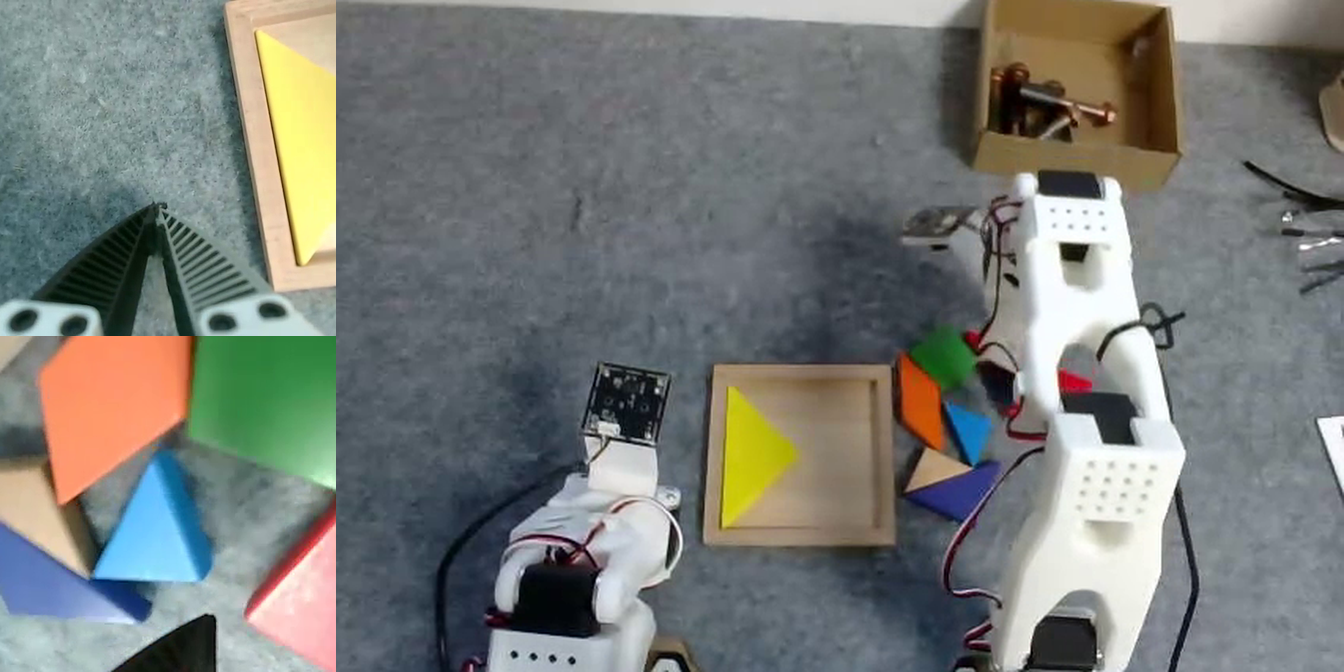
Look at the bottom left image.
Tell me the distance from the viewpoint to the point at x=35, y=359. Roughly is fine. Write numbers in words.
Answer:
Thirteen centimetres.
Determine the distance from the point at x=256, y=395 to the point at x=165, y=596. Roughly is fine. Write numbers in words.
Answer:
Seven centimetres.
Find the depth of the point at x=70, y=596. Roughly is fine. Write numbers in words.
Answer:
Fifteen centimetres.
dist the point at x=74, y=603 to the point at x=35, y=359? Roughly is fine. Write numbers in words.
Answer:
Seven centimetres.
